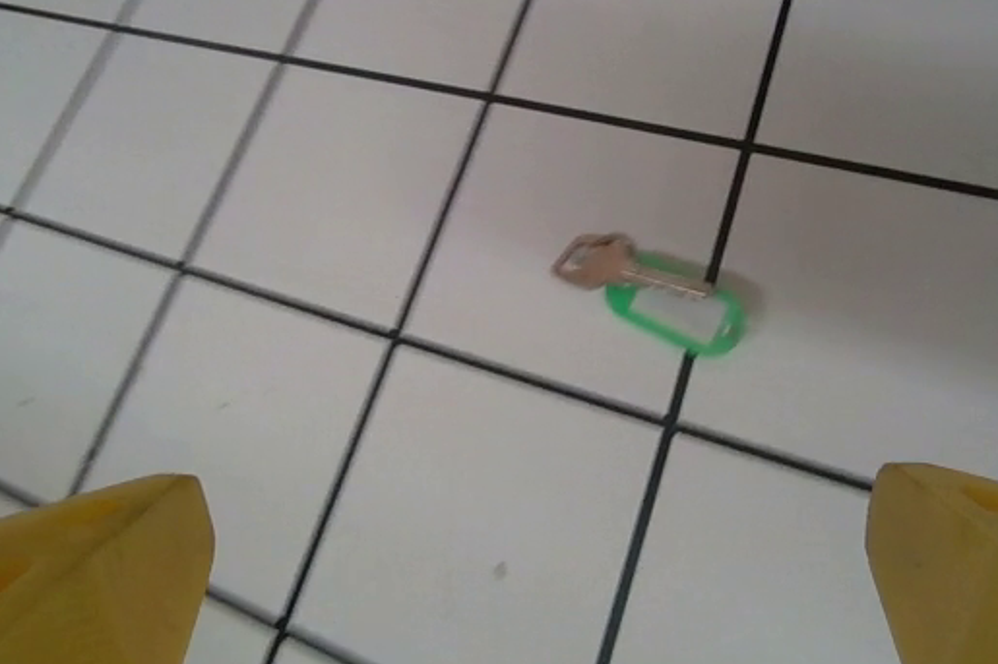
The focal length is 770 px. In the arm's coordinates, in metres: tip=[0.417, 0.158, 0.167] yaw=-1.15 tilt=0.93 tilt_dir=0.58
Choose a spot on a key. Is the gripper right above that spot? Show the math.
Key: at (609, 262)
Spot straight below the gripper: (647, 559)
Offset right in the picture: about -0.004 m
Offset up in the picture: about 0.094 m
Picture right, in the arm's axes = (cos(yaw), sin(yaw)) = (cos(-1.15), sin(-1.15)) = (0.408, -0.913)
Picture up, in the arm's axes = (-sin(yaw), cos(yaw)) = (0.913, 0.408)
Move = offset right * picture right + offset up * picture up = -0.004 * (0.408, -0.913) + 0.094 * (0.913, 0.408) = (0.084, 0.042) m
New position = tip + move = (0.417, 0.158) + (0.084, 0.042) = (0.501, 0.200) m
Distance to move = sqrt(0.084^2 + 0.042^2) = 0.094 m
Lined up (within 0.02 m)? 0.094 >= 0.02, so no
